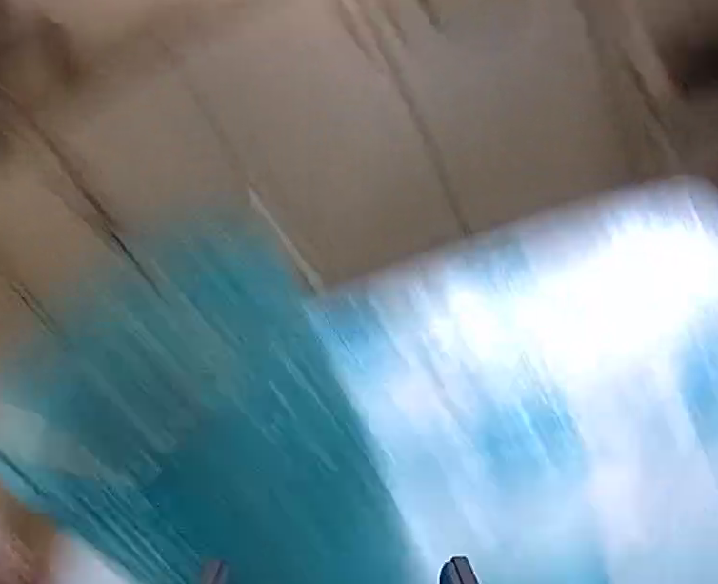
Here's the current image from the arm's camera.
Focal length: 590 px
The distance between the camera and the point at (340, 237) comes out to 131.4 cm.
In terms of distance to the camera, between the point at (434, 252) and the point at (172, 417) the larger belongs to the point at (434, 252).
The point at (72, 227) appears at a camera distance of 137.4 cm.
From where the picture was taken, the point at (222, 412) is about 19.0 cm away.
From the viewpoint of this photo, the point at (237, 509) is 19.9 cm away.
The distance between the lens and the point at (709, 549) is 19.2 cm.
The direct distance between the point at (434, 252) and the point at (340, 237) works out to 21.0 cm.
